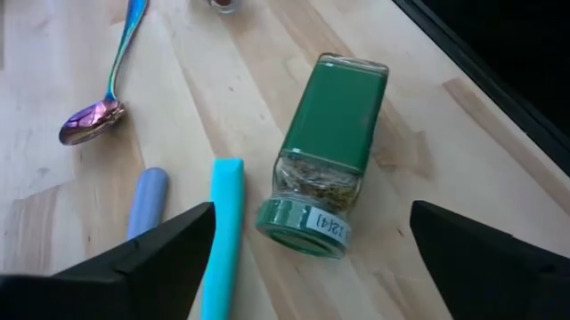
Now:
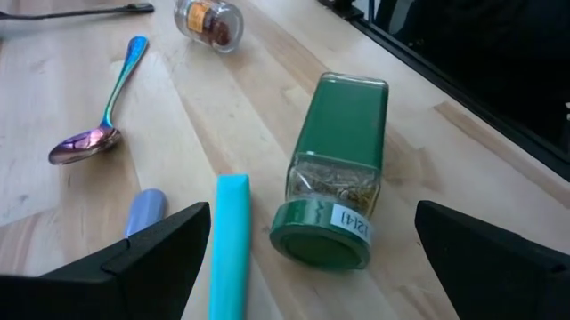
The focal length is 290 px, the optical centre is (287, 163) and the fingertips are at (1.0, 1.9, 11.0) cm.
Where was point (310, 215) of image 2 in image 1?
[289, 217]
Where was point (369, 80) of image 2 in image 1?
[368, 64]
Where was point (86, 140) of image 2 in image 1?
[90, 117]
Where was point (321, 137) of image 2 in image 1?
[309, 134]
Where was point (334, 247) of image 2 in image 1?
[311, 243]
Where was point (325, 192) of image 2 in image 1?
[308, 189]
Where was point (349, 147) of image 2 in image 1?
[335, 144]
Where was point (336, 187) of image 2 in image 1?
[318, 185]
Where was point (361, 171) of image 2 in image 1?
[343, 170]
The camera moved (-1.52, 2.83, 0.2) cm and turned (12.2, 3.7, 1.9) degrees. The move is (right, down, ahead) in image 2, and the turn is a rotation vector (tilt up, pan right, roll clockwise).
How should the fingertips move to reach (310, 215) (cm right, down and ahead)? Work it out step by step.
Same point in image 1: (289, 217)
Lens distortion: small
With the camera's turn undone = (289, 217) rotated by (-12.2, -3.7, -1.9) degrees = (273, 285)
Shift in y = 285 − 215 = 70 px
Pixels from centre = 285 − 163 = 122 px
Depth = (focal length × move down − pixels from centre × move ahead) / shift = (290 × 2.83 − 122 × 0.2) / 70 = (820.7 − 24.4) / 70 = 796.3 / 70 = 11.4 cm
Right of the camera = (x − centre x) × depth / focal length = (310 − 287) × 11.4 / 290 = 0.9 cm
Down from the camera = (y − centre y) × depth / focal length = (215 − 163) × 11.4 / 290 = 2.0 cm
Offset = (right, down, depth) − fingertips = (0.9, 2.0, 11.4) − (1.0, 1.9, 11.0) = (-0.1, 0.1, 0.4) cm
Would the fingertips close on that exact spot? yes
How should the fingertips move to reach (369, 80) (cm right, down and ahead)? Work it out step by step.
Same point in image 1: (368, 64)
Lens distortion: small
With the camera's turn undone = (368, 64) rotated by (-12.2, -3.7, -1.9) degrees = (343, 128)
Shift in y = 128 − 80 = 48 px
Pixels from centre = 128 − 163 = -35 px
Depth = (focal length × move down − pixels from centre × move ahead) / shift = (290 × 2.83 − (-35) × 0.2) / 48 = (820.7 − (-7)) / 48 = 827.7 / 48 = 17.2 cm
Right of the camera = (x − centre x) × depth / focal length = (369 − 287) × 17.2 / 290 = 4.9 cm
Down from the camera = (y − centre y) × depth / focal length = (80 − 163) × 17.2 / 290 = -4.9 cm
Offset = (right, down, depth) − fingertips = (4.9, -4.9, 17.2) − (1.0, 1.9, 11.0) = (3.9, -6.8, 6.2) cm
Would the fingertips close on that exact spot? no
